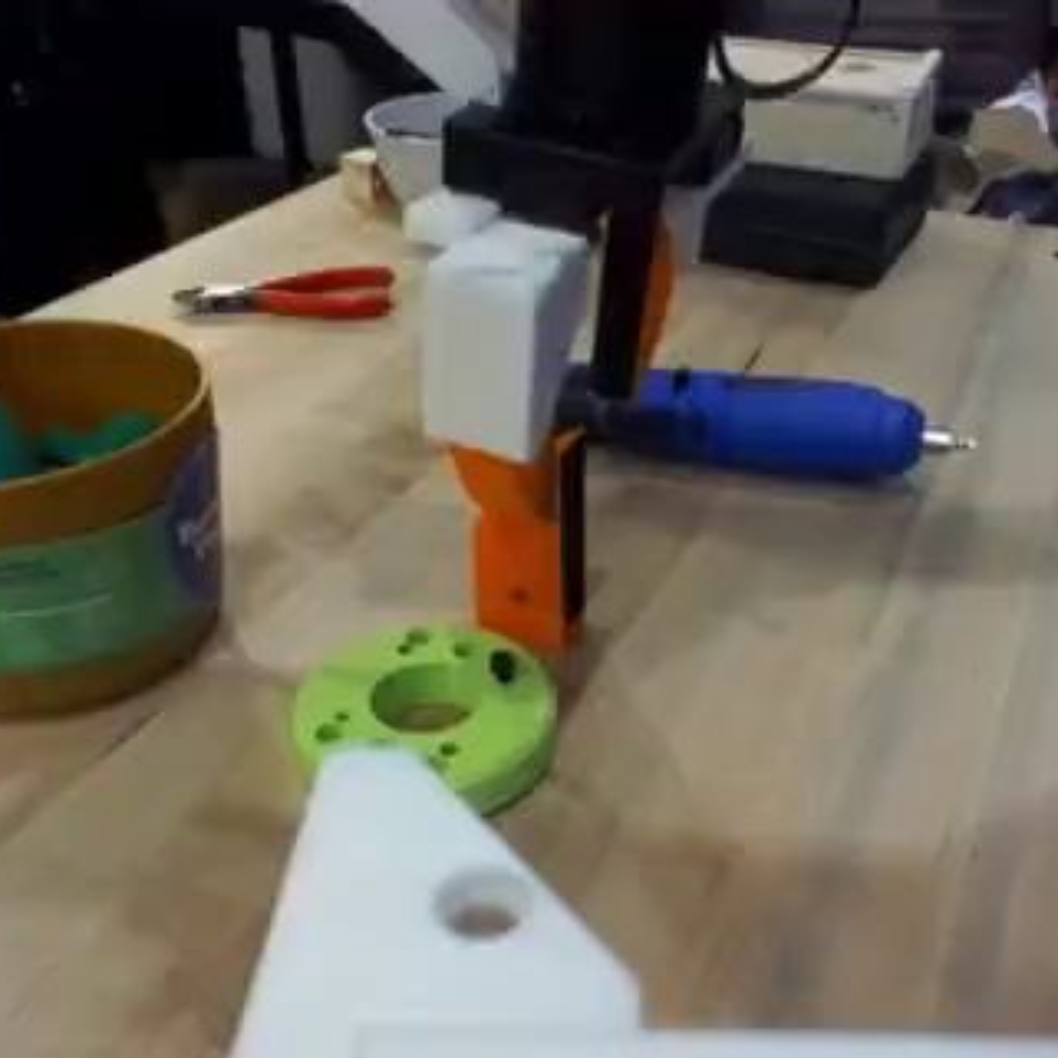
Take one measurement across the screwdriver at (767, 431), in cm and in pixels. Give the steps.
Real span: about 4.5 cm
Opposite edges: (764, 472), (771, 377)
Apparent span = sqrt((771 - 764)^2 + (472 - 377)^2) = 95 px
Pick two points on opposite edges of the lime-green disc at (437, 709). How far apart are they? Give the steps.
Real span: about 9.1 cm
Opposite edges: (307, 677), (553, 739)
Apparent span = sqrt((553 - 307)^2 + (739 - 677)^2) = 254 px
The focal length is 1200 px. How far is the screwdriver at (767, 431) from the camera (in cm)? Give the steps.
Distance = focal length * real span / apparent span = 1200 * 4.5 / 95 = 56.8 cm
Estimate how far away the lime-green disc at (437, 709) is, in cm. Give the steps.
Distance = focal length * real span / apparent span = 1200 * 9.1 / 254 = 43.0 cm
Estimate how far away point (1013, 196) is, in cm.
147.7
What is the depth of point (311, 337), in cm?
70.9
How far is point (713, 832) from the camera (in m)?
0.390
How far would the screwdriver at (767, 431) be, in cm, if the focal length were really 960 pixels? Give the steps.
Distance = focal length * real span / apparent span = 960 * 4.5 / 95 = 45.5 cm
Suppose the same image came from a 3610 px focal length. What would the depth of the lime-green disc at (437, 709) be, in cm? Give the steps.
Distance = focal length * real span / apparent span = 3610 * 9.1 / 254 = 129.3 cm
